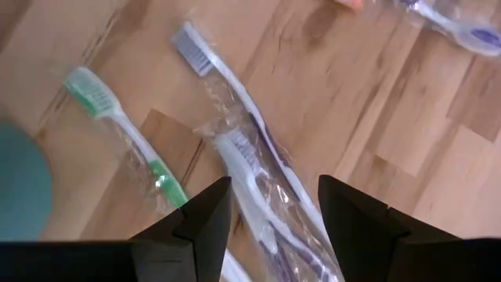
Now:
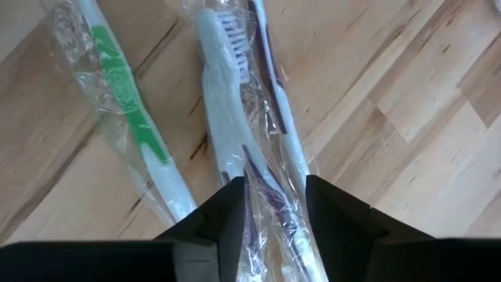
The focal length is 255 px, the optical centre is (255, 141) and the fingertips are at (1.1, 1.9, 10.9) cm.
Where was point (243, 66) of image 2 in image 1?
[254, 165]
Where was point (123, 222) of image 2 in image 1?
out of view
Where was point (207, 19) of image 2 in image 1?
[221, 142]
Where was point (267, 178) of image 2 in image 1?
[294, 239]
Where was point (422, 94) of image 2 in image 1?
[414, 132]
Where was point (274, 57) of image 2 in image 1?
[277, 145]
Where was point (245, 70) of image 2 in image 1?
[256, 167]
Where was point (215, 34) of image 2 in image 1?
[229, 150]
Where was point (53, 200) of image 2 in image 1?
out of view
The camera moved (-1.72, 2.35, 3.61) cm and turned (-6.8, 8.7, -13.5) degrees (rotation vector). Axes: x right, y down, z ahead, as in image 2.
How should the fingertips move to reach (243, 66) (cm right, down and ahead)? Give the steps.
Match in image 1: (254, 165)
Lens distortion: small
Corrected for the turn = (254, 165) rotated by (6.8, -8.7, 13.5) degrees = (213, 130)
Shift in y = 130 - 66 = 64 px
Pixels from centre = 130 - 141 = -11 px
Depth = (focal length * move down - pixels from centre * move ahead) / shift = (255 * 2.35 - (-11) * 3.61) / 64 = (599.25 - (-39.71)) / 64 = 638.96 / 64 = 10.0 cm
Right of the camera = (x - centre x) * depth / focal length = (243 - 255) * 10.0 / 255 = -0.5 cm
Down from the camera = (y - centre y) * depth / focal length = (66 - 141) * 10.0 / 255 = -2.9 cm
Offset = (right, down, depth) - fingertips = (-0.5, -2.9, 10.0) - (1.1, 1.9, 10.9) = (-1.6, -4.8, -0.9) cm
Between the fingers? no
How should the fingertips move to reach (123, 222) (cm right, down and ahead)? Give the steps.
Match in image 1: out of view, so can't triangulate
Depth by eye: about 11.6 cm
Right of the camera = (x - centre x) * depth / focal length = (123 - 255) * 11.6 / 255 = -6.0 cm
Down from the camera = (y - centre y) * depth / focal length = (222 - 141) * 11.6 / 255 = 3.7 cm
Offset = (right, down, depth) - fingertips = (-6.0, 3.7, 11.6) - (1.1, 1.9, 10.9) = (-7.1, 1.8, 0.7) cm
Between the fingers? no
